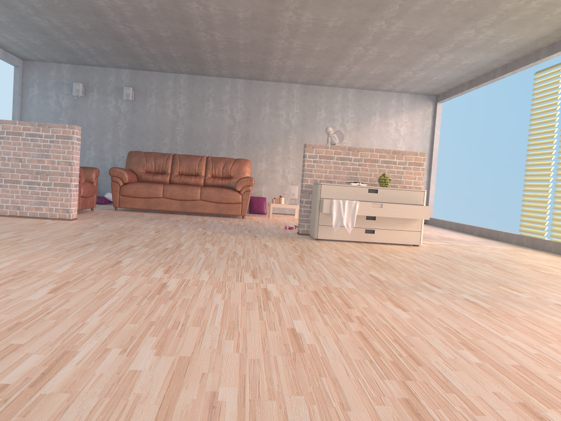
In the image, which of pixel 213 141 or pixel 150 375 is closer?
pixel 150 375

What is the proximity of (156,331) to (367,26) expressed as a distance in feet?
16.1

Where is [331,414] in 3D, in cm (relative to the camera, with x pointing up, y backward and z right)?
(-51, -121, 13)

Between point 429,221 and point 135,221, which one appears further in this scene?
point 429,221

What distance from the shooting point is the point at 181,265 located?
3.14 meters

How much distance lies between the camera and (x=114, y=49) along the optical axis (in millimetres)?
7496

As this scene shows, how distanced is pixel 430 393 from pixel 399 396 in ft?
0.34

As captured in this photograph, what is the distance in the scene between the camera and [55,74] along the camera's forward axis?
28.9 feet

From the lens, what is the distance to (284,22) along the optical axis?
5715 mm

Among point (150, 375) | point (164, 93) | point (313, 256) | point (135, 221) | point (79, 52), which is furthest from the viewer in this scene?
point (164, 93)

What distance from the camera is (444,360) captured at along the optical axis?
166 cm

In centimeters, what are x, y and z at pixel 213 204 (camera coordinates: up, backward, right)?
(10, -741, -102)

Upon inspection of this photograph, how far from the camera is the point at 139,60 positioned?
8098 mm

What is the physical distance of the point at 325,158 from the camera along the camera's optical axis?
557 centimetres

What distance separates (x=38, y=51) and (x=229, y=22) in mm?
4021

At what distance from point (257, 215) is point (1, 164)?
4.26 metres

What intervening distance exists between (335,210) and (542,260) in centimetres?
209

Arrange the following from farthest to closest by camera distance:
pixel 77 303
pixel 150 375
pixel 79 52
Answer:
pixel 79 52
pixel 77 303
pixel 150 375

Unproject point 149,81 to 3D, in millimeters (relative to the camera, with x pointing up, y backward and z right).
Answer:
(2370, -8923, -2400)

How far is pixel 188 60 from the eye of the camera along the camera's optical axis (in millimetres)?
7896

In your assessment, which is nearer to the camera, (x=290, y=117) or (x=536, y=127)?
(x=536, y=127)

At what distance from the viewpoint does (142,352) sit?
1543 mm

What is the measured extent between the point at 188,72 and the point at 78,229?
16.3 feet
